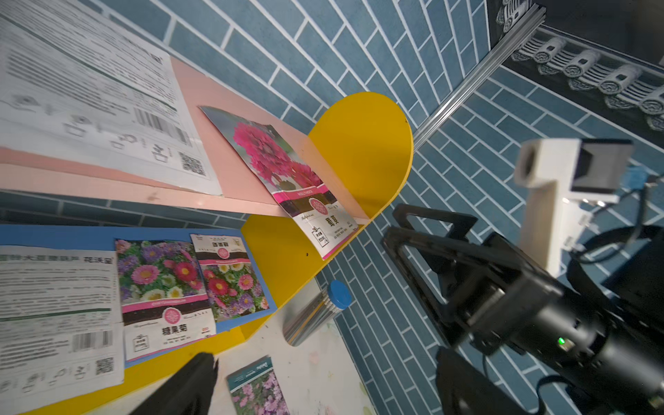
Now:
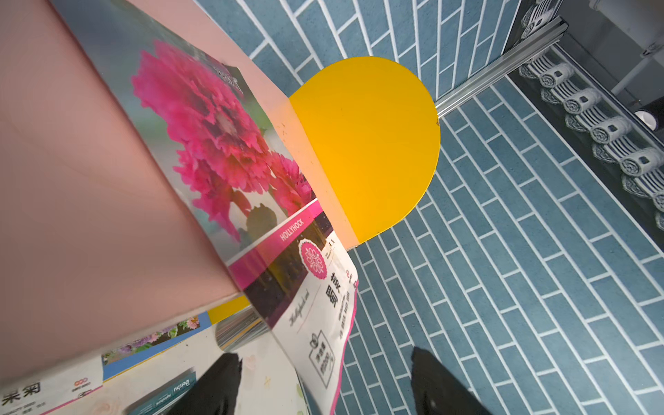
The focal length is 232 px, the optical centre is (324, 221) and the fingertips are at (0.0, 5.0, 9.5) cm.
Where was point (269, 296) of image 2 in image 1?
[291, 207]
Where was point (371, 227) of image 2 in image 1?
[376, 205]
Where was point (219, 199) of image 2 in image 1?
[266, 174]
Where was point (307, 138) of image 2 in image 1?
[323, 156]
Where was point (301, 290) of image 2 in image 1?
[308, 212]
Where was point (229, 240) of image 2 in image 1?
[272, 187]
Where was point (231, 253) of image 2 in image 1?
[273, 191]
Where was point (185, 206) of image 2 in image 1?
[255, 174]
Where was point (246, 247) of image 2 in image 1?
[279, 190]
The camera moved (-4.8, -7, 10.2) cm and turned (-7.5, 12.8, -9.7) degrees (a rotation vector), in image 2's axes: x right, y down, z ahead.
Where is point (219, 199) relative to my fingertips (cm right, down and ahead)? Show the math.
In image 1: (266, 174)
Lens distortion: small, but non-square pixels can throw off triangulation
Estimated depth: about 9.2 cm
Right of the camera = (x - centre x) * depth / focal length = (219 - 324) * 9.2 / 232 = -4.2 cm
Down from the camera = (y - centre y) * depth / focal length = (199 - 221) * 9.2 / 232 = -0.9 cm
Offset = (right, down, depth) - fingertips = (-4.2, -0.9, 9.2) - (0.0, 5.0, 9.5) = (-4.2, -5.9, -0.3) cm
Between the fingers? no
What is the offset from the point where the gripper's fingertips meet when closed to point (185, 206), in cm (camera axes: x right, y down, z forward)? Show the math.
In image 1: (255, 174)
Lens distortion: small, but non-square pixels can throw off triangulation
Estimated depth: about 8.0 cm
Right of the camera = (x - centre x) * depth / focal length = (185 - 324) * 8.0 / 232 = -4.8 cm
Down from the camera = (y - centre y) * depth / focal length = (206 - 221) * 8.0 / 232 = -0.5 cm
Offset = (right, down, depth) - fingertips = (-4.8, -0.5, 8.0) - (0.0, 5.0, 9.5) = (-4.8, -5.5, -1.5) cm
Between the fingers? no
